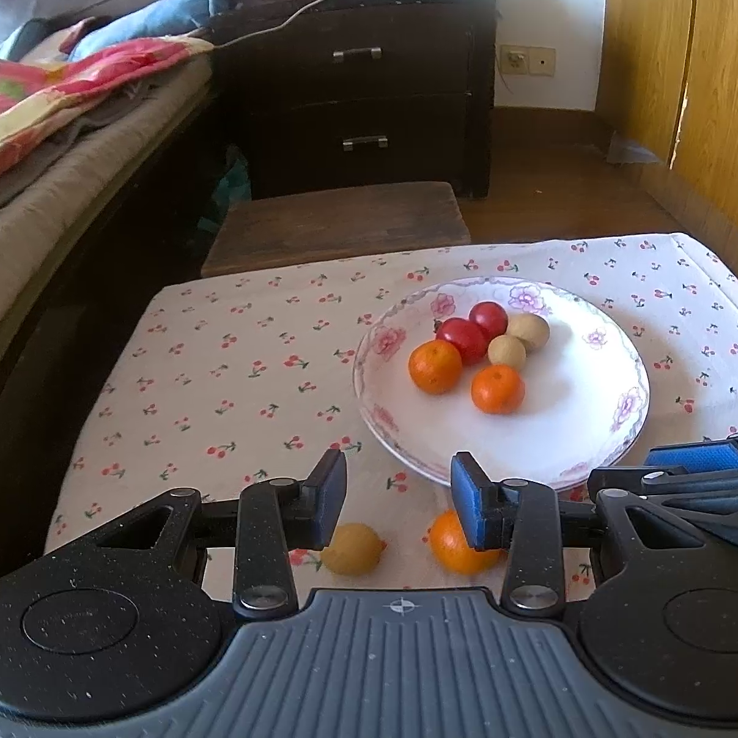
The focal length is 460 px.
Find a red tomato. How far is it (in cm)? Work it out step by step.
Location: (462, 333)
Endpoints: (445, 321), (483, 357)
Span in pixels = √((483 - 445)² + (357 - 321)²) = 52 px
Real span ≈ 3.5 cm
Distance from the camera = focal length · real span / span in pixels = 460 · 3.5 / 52 = 31.0 cm
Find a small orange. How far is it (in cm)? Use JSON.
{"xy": [449, 543], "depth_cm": 20.5}
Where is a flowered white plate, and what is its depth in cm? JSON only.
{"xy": [584, 411], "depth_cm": 27.8}
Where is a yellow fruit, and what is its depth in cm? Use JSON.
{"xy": [353, 551], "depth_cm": 20.8}
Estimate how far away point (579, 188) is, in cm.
107.5
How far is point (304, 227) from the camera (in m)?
0.478
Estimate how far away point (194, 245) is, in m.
0.647
